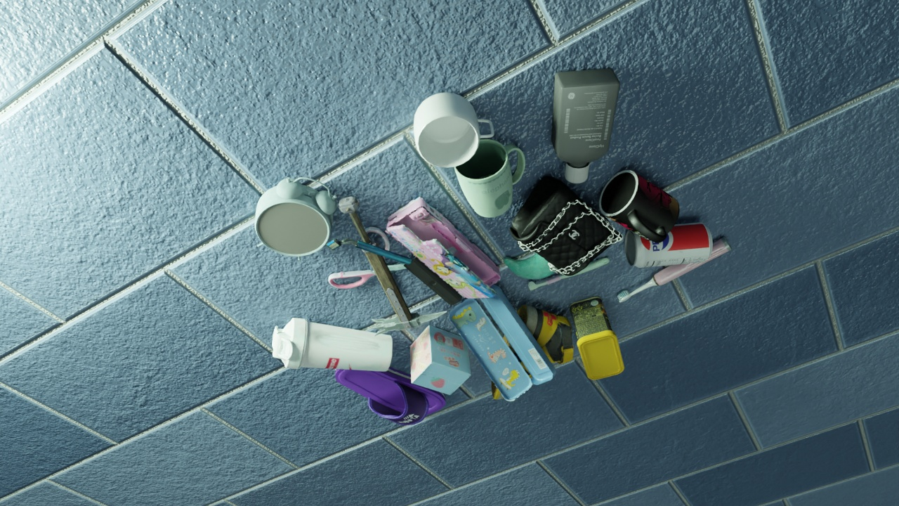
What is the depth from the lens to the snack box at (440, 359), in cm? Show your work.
Edge pixels: (440, 328), (440, 393)
True span across the view ≈ 12.7 cm
Span in pixels = 393 − 328 = 65 px
Focal length ≈ 640 px
Depth = focal length × true span / span in pixels = 640 × 12.7 / 65 = 125.0 cm
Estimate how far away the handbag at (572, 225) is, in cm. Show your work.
Edge pixels: (533, 187), (602, 252)
True span across the view ≈ 15.4 cm
Span in pixels = √((602 − 533)² + (252 − 187)²) = 95 px
Depth = focal length × true span / span in pixels = 640 × 15.4 / 95 = 103.7 cm
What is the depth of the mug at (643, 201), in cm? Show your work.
Edge pixels: (605, 185), (671, 228)
True span across the view ≈ 12.7 cm
Span in pixels = √((671 − 605)² + (228 − 185)²) = 79 px
Depth = focal length × true span / span in pixels = 640 × 12.7 / 79 = 102.9 cm
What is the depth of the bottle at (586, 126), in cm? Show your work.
Edge pixels: (587, 70), (583, 183)
True span across the view ≈ 16.9 cm
Span in pixels = √((587 − 583)² + (183 − 70)²) = 113 px
Depth = focal length × true span / span in pixels = 640 × 16.9 / 113 = 95.7 cm
